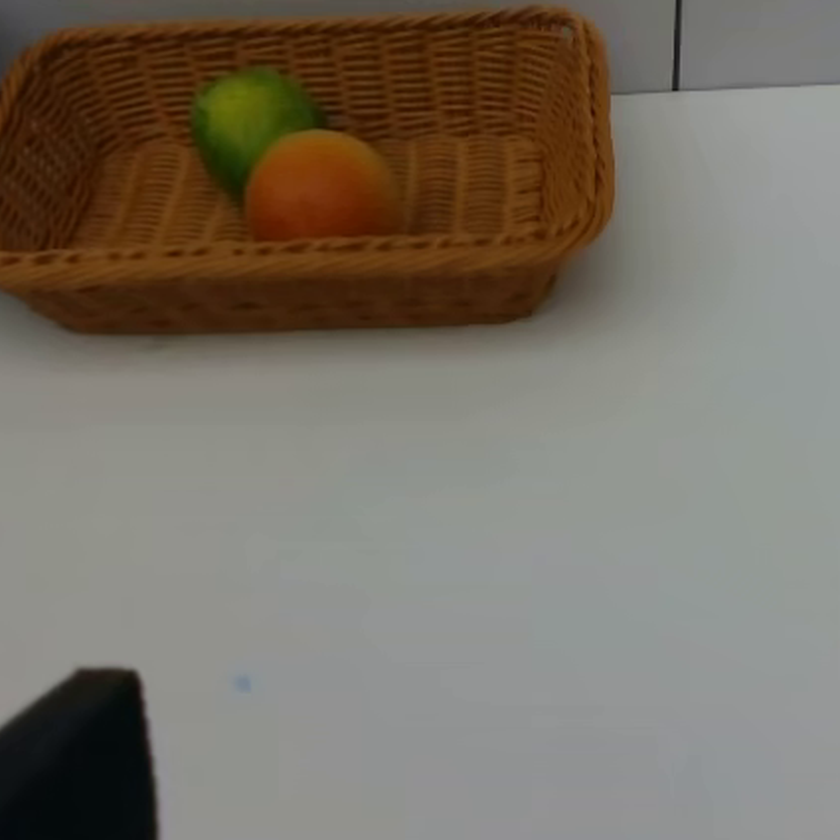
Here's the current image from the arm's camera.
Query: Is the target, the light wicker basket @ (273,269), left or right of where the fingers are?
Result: left
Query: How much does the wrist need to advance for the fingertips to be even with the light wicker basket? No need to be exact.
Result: 38cm
